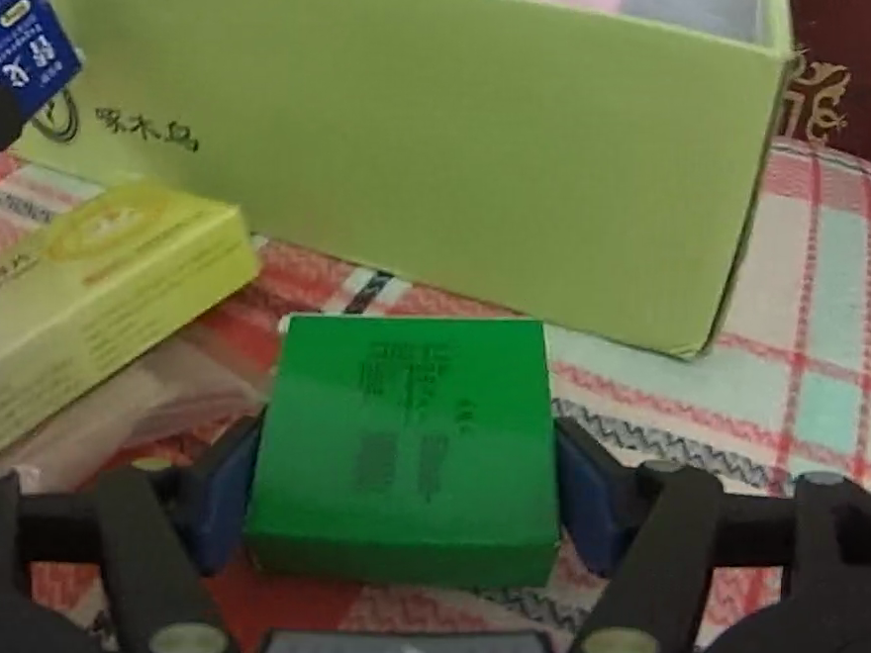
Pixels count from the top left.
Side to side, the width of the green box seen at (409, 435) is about 5 cm.
